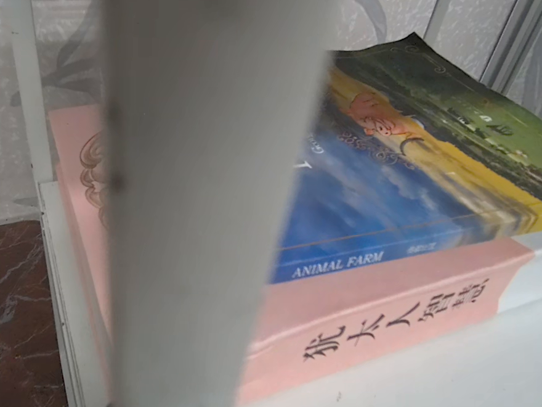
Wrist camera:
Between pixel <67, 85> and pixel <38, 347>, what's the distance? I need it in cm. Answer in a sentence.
The estimated distance from pixel <38, 347> to pixel <67, 85> is 26.2 cm.
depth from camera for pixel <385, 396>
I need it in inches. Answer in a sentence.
The z-distance from the camera to pixel <385, 396> is 6.9 in.
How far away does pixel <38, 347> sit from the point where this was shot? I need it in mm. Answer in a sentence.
Seen from the camera, pixel <38, 347> lies at a depth of 324 mm.
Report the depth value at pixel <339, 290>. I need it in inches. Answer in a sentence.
Pixel <339, 290> is at a depth of 6.3 in.
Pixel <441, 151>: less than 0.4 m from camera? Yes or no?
Yes
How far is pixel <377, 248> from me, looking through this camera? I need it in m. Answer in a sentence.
Looking through the camera, pixel <377, 248> is about 0.158 m away.
